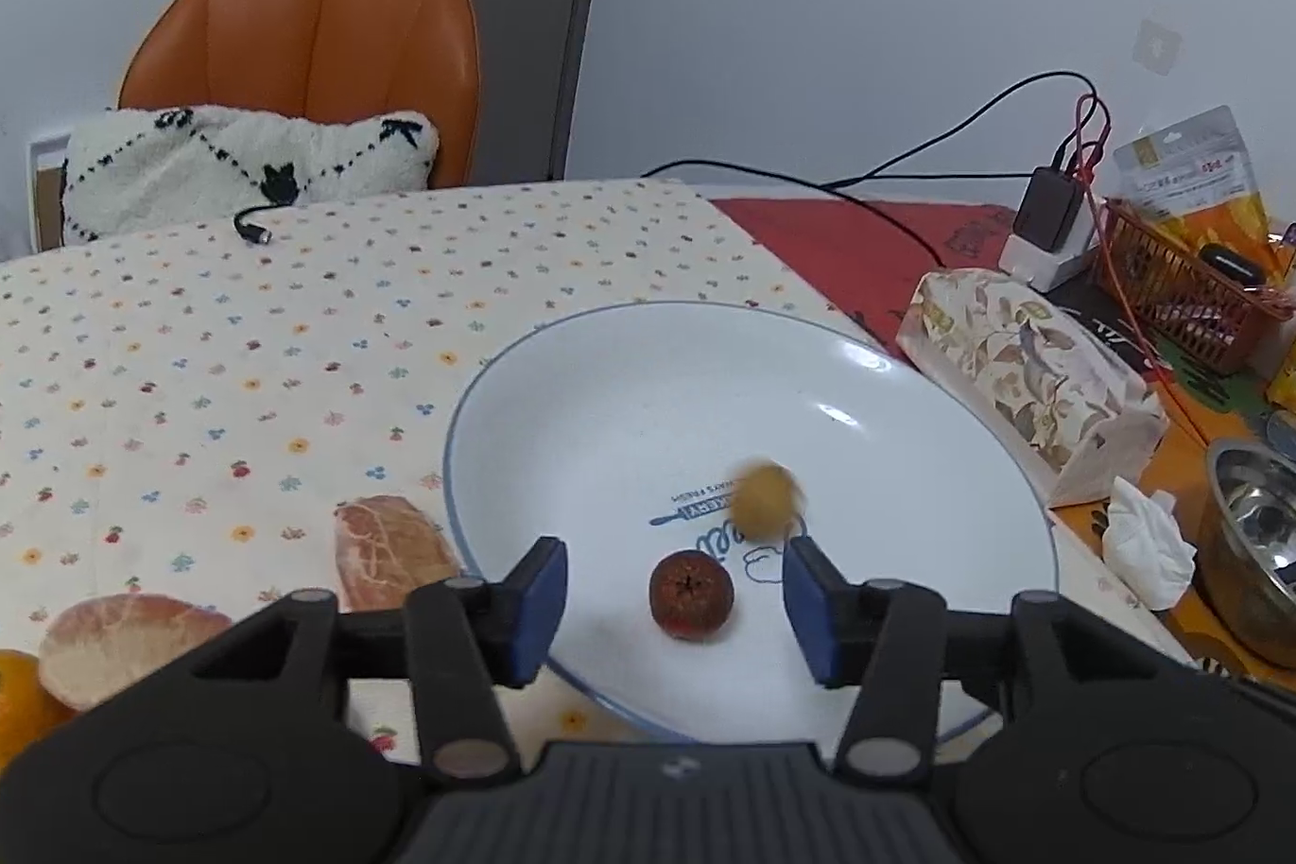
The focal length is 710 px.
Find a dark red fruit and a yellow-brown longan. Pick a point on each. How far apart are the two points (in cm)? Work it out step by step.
Dark red fruit: at (687, 583), depth ≈ 19.3 cm
Yellow-brown longan: at (767, 498), depth ≈ 23.2 cm
Gap across the image ≈ 3.2 cm
Depth gap = 23.2 − 19.3 = 3.9 cm
Distance = √(gap across the image² + depth gap²) = √(3.2² + 3.9²) = 5.0 cm
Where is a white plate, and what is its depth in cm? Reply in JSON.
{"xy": [609, 430], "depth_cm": 26.2}
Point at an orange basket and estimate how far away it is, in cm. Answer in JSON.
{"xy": [1176, 294], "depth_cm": 51.2}
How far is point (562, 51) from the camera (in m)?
1.60
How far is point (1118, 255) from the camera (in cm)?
56.5
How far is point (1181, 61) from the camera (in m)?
0.55
